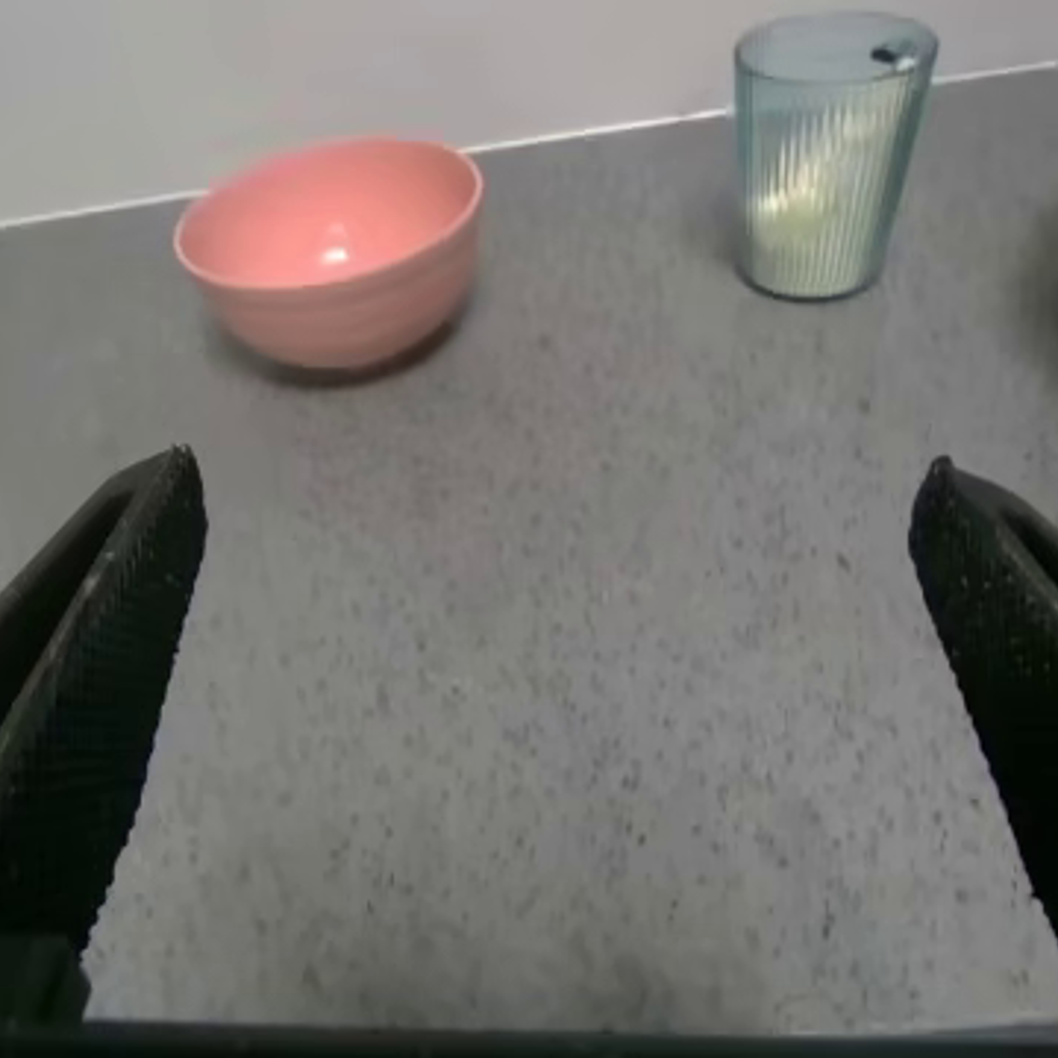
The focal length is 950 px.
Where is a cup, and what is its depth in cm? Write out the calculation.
Position in the image: (827, 154)
Edges: (739, 157), (909, 157)
Size in pixels = 909 - 739 = 170 px
Actual size ≈ 7.3 cm
Distance from the camera = focal length * actual size / size in pixels = 950 * 7.3 / 170 = 40.8 cm
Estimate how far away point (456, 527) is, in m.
0.386
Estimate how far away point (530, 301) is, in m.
0.496
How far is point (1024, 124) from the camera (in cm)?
55.5
